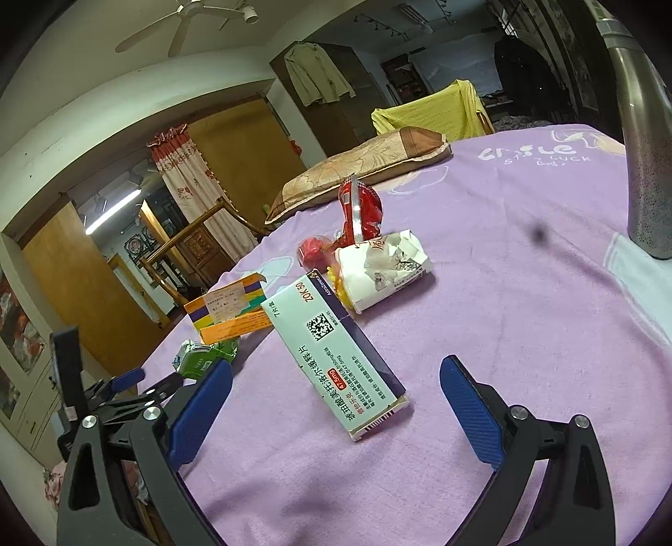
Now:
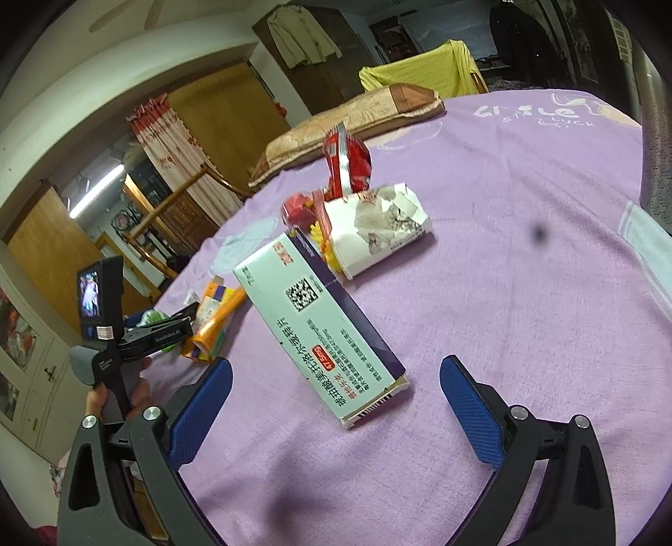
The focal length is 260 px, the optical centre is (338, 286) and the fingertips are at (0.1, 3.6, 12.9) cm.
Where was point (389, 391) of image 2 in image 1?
[392, 407]
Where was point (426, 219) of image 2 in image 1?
[426, 259]
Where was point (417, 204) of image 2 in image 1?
[418, 247]
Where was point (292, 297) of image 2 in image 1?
[312, 329]
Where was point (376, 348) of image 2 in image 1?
[381, 372]
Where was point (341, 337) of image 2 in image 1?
[352, 362]
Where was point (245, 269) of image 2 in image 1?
[272, 304]
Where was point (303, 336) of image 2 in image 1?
[320, 361]
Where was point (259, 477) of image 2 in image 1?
[274, 481]
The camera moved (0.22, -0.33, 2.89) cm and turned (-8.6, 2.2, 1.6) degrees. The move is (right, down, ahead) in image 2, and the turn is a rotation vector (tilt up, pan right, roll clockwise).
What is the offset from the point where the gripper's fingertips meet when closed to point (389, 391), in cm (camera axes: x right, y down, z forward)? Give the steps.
Same point in image 1: (392, 407)
Lens distortion: too large to triangulate
Depth ≈ 12.5 cm
Right of the camera ≈ 2.7 cm
Down from the camera ≈ 5.4 cm
From the fingertips = (right, down, depth) - fingertips = (2.7, 5.4, 12.5) - (0.1, 3.6, 12.9) = (2.6, 1.8, -0.4) cm
Between the fingers? maybe
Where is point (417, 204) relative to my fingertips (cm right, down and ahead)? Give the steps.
Same point in image 1: (418, 247)
Lens distortion: small
Corrected for the turn = (418, 247) rotated by (8.6, -2.2, -1.6) degrees = (408, 204)
Parallax in x = 408 - 417 = -9 px, too small to triangulate
Depth ≈ 20.5 cm
Right of the camera ≈ 6.7 cm
Down from the camera ≈ -6.9 cm
From the fingertips = (right, down, depth) - fingertips = (6.7, -6.9, 20.5) - (0.1, 3.6, 12.9) = (6.6, -10.5, 7.6) cm
Between the fingers? no
